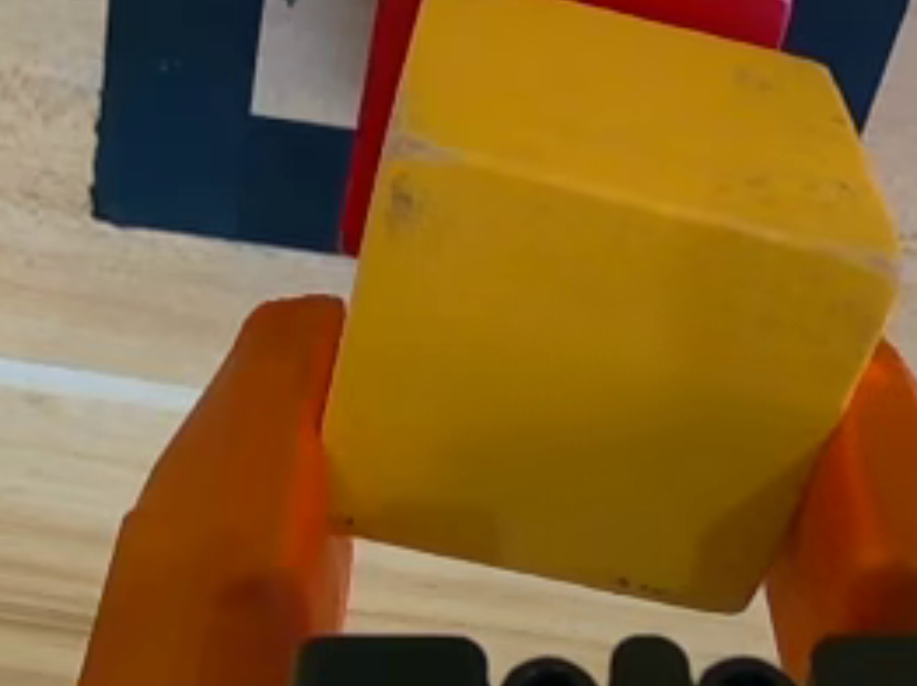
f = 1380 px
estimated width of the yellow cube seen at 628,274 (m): 0.04
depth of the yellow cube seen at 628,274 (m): 0.11
